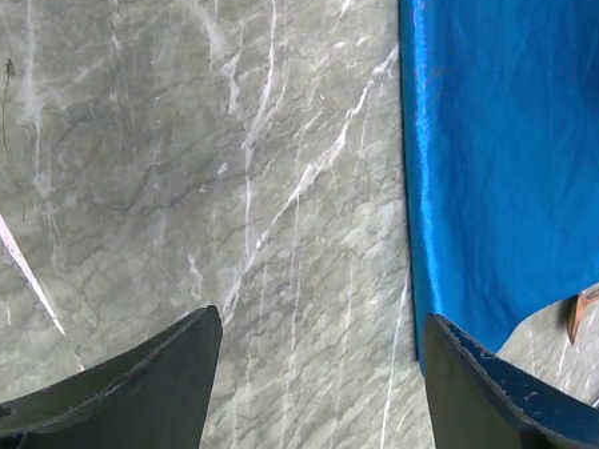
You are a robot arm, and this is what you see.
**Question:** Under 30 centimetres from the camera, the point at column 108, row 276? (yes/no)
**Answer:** Yes.

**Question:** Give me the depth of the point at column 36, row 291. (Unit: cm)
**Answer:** 18.4 centimetres.

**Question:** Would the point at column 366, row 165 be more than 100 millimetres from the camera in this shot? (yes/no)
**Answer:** Yes.

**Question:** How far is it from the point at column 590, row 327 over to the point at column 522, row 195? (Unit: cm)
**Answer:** 20.3 centimetres.

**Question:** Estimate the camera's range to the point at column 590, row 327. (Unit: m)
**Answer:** 0.451 metres.

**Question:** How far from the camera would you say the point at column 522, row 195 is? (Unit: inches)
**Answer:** 13.1 inches.

